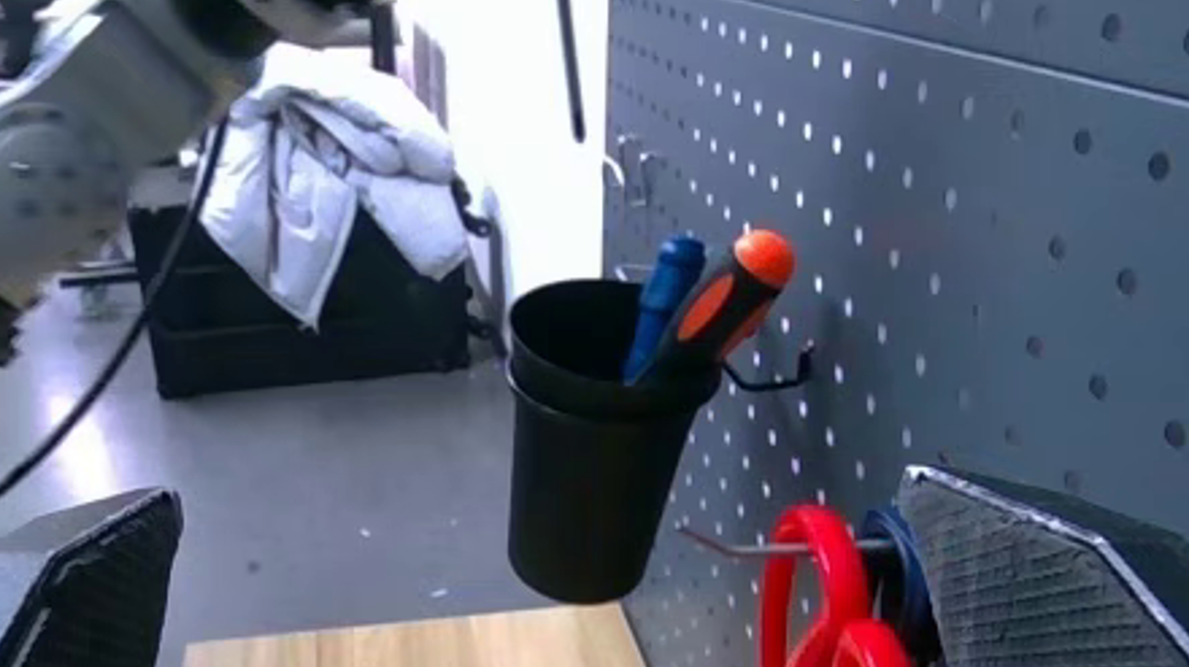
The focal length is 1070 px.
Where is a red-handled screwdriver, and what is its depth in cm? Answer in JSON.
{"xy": [728, 303], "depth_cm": 36.2}
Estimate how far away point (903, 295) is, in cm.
31.5
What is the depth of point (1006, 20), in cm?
25.8
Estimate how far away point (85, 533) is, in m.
0.083
